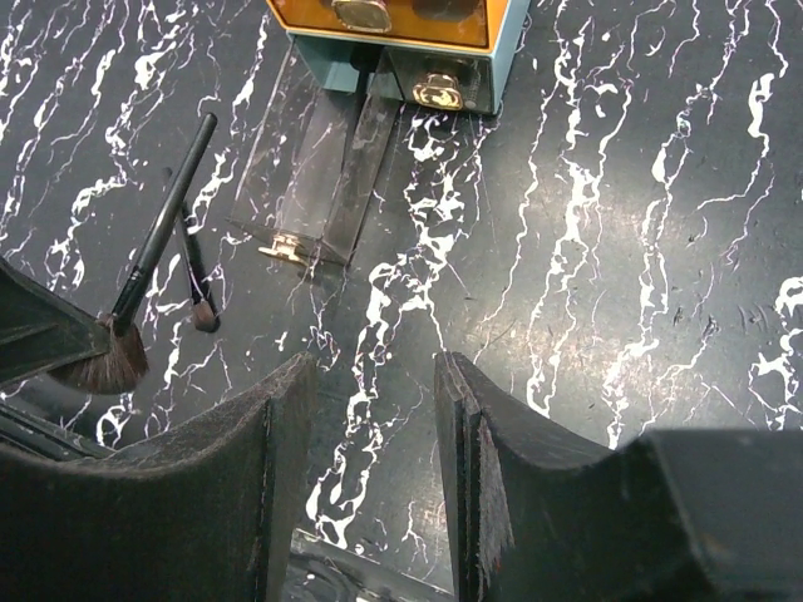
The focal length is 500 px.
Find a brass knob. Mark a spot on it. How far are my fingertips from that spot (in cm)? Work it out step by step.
Where the fingertips would meet: pixel (375, 361), depth ≈ 14.9 cm
Brass knob: pixel (439, 93), depth ≈ 36.8 cm
Ahead = object depth - fingertip depth = 36.8 - 14.9 = 21.9 cm
Right of the fingertips ≈ 3.6 cm
Down from the fingertips ≈ -17.6 cm
Total distance = sqrt(ahead^2 + right^2 + down^2) = sqrt(21.9^2 + 3.6^2 + (-17.6)^2) = 28.3 cm
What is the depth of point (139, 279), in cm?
29.3
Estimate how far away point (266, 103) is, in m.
0.46
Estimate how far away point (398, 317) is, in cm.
38.6
